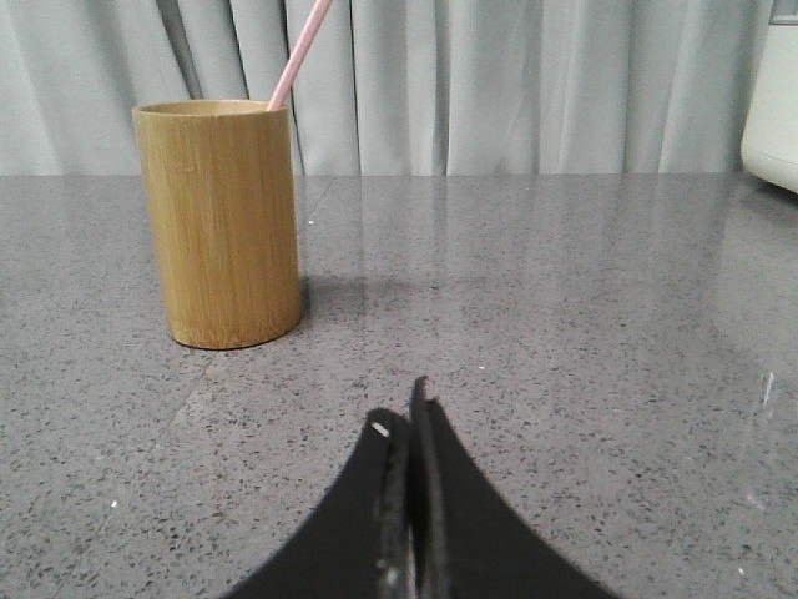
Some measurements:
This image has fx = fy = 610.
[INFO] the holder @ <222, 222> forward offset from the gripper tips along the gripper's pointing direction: 214 millimetres.
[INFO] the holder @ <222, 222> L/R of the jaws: Left.
